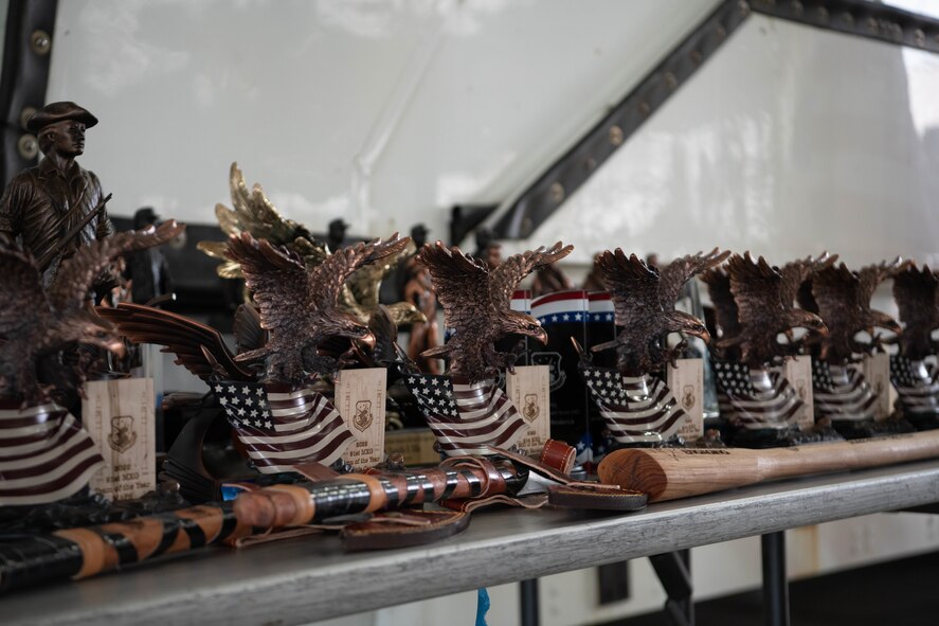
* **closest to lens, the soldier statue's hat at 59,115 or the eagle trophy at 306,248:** the soldier statue's hat
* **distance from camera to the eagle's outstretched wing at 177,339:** 136 centimetres
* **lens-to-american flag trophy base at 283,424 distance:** 132 centimetres
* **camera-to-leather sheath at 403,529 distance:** 118 centimetres
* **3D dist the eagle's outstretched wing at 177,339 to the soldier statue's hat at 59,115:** 24 centimetres
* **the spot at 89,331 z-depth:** 117 centimetres
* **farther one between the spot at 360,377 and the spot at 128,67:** the spot at 128,67
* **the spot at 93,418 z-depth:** 122 centimetres
